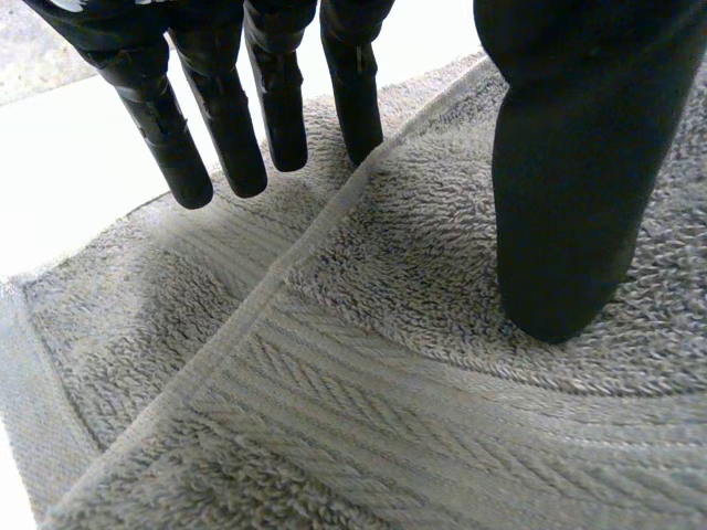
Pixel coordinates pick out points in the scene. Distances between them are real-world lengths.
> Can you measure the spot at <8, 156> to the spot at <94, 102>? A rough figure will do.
12 centimetres
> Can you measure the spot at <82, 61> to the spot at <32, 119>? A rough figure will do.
13 centimetres
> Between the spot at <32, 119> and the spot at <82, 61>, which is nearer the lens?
the spot at <32, 119>
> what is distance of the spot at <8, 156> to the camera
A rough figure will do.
43 centimetres
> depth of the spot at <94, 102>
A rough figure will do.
50 centimetres
